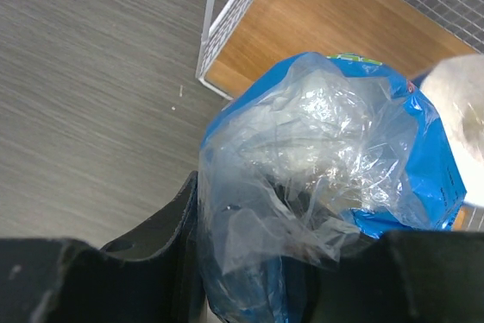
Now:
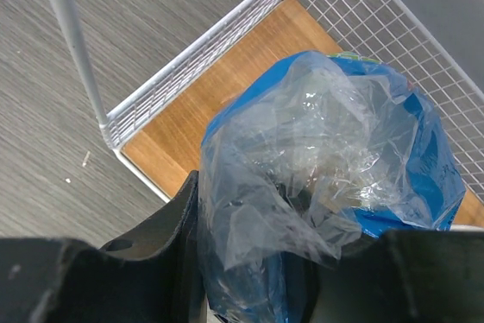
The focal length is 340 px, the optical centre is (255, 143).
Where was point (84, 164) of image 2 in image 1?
[180, 95]
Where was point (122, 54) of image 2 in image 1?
[184, 10]
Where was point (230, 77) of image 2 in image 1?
[269, 7]
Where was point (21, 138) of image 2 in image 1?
[134, 85]
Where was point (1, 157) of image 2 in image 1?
[125, 100]
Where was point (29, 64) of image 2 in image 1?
[123, 32]
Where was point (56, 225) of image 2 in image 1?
[175, 140]
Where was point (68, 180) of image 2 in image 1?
[173, 108]
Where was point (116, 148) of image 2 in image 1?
[201, 77]
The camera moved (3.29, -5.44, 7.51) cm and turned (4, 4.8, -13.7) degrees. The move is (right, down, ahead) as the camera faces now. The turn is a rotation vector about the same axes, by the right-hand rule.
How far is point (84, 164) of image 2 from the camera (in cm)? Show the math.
Same point in image 1: (180, 95)
Lens distortion: small
Without the rotation = (180, 95) rotated by (-4, -4.8, 13.7) degrees = (162, 98)
Disparity in x = 162 - 84 = 78 px
Pixels from centre = 162 - 255 = -93 px
Depth = (focal length × move right - pixels from centre × move ahead) / disparity = (340 × 3.29 - (-93) × 7.51) / 78 = (1118.6 - (-698.43)) / 78 = 1817.03 / 78 = 23.3 cm
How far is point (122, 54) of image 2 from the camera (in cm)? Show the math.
Same point in image 1: (184, 10)
Lens distortion: small
Without the rotation = (184, 10) rotated by (-4, -4.8, 13.7) degrees = (187, 18)
Disparity in x = 187 - 122 = 65 px
Pixels from centre = 187 - 255 = -68 px
Depth = (focal length × move right - pixels from centre × move ahead) / disparity = (340 × 3.29 - (-68) × 7.51) / 65 = (1118.6 - (-510.68)) / 65 = 1629.28 / 65 = 25.1 cm
